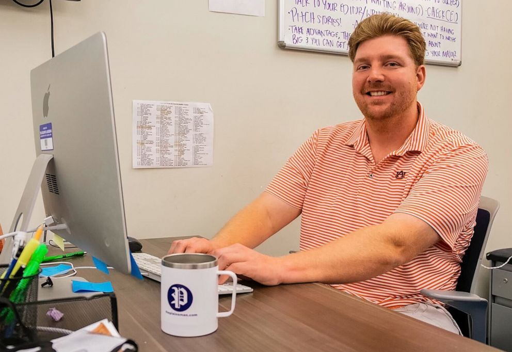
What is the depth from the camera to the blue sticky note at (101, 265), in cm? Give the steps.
Edges: (92, 260), (109, 271)
Physical size across the view: about 3.6 cm
Size in the image = sqrt((109 - 92)^2 + (271 - 260)^2) = 20 px
Focal length: about 480 px
Distance = focal length * physical size / size in the image = 480 * 3.6 / 20 = 86.4 cm
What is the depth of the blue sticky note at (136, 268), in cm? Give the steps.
Edges: (129, 252), (141, 279)
Physical size across the view: about 4.5 cm
Size in the image = sqrt((141 - 129)^2 + (279 - 252)^2) = 30 px
Distance = focal length * physical size / size in the image = 480 * 4.5 / 30 = 72.0 cm
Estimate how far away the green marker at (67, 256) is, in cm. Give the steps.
Edges: (43, 260), (86, 253)
Physical size across the view: about 10.8 cm
Size in the image = sqrt((86 - 43)^2 + (260 - 253)^2) = 44 px
Distance = focal length * physical size / size in the image = 480 * 10.8 / 44 = 117.8 cm
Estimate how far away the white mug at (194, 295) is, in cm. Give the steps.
Edges: (197, 253), (197, 336)
Physical size across the view: about 11.8 cm
Size in the image = 336 - 253 = 83 px
Distance = focal length * physical size / size in the image = 480 * 11.8 / 83 = 68.2 cm
